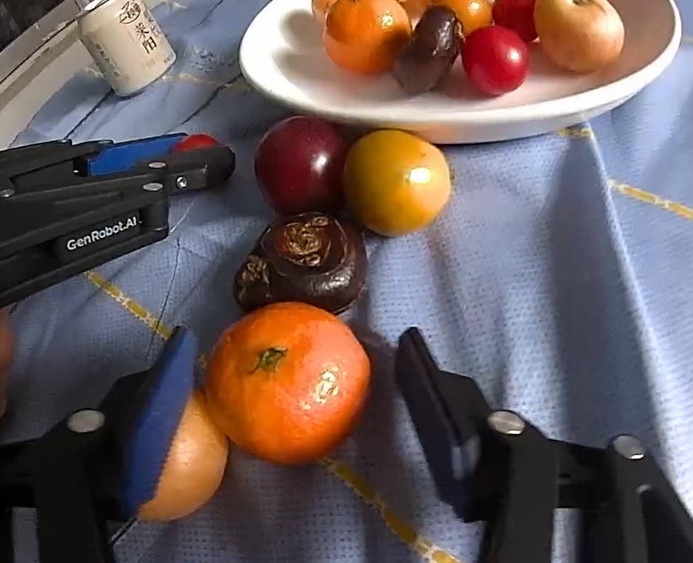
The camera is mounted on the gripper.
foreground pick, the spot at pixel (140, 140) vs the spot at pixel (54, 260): the spot at pixel (54, 260)
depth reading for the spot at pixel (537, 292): 13.3 cm
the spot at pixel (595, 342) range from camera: 11.6 cm
